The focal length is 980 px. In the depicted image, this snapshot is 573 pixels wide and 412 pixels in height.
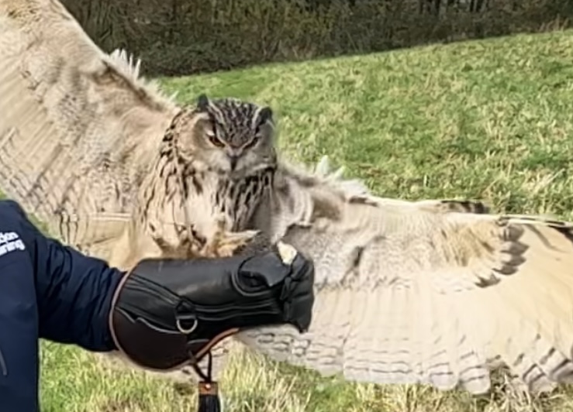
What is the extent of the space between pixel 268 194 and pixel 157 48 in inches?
890

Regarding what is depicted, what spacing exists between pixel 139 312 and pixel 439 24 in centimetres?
2547

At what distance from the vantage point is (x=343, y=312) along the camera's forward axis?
3.44m

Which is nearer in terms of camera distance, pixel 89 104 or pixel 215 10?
pixel 89 104

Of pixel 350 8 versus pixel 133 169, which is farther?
pixel 350 8

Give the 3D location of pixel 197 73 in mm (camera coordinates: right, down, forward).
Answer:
(-2219, -3311, 24171)

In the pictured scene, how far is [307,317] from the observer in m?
2.37

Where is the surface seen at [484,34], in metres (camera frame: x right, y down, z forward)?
(5.13, -4.47, 25.56)

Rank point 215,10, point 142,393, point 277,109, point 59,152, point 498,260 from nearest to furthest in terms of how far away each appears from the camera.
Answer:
point 498,260 → point 59,152 → point 142,393 → point 277,109 → point 215,10

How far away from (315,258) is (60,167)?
1.16 meters

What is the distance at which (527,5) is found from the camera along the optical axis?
88.0 feet

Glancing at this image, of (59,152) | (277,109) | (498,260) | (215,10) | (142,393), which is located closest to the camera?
(498,260)

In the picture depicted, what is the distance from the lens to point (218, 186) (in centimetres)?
317

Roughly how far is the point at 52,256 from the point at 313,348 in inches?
57.6

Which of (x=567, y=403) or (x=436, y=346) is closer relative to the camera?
(x=436, y=346)

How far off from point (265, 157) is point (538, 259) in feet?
3.08

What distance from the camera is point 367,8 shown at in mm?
28984

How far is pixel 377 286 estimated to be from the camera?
3.42 meters

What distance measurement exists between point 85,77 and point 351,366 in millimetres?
1461

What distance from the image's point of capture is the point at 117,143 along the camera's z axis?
12.5 feet

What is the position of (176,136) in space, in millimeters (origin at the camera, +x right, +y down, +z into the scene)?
(-384, -242, 3394)

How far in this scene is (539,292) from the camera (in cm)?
328

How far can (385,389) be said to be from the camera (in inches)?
177
